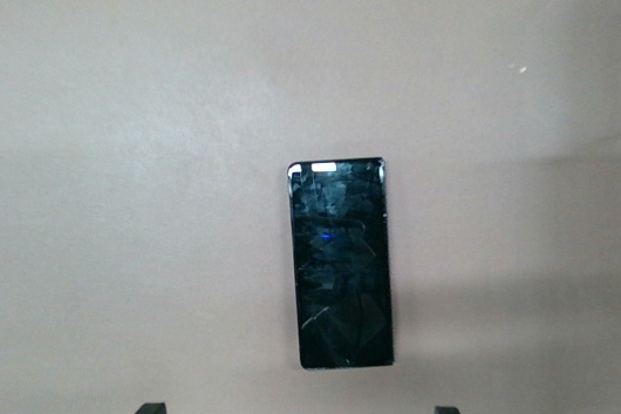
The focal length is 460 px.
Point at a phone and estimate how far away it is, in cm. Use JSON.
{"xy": [338, 197], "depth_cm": 33.7}
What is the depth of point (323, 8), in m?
0.33
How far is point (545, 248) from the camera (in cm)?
35.2
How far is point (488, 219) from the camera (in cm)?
35.0
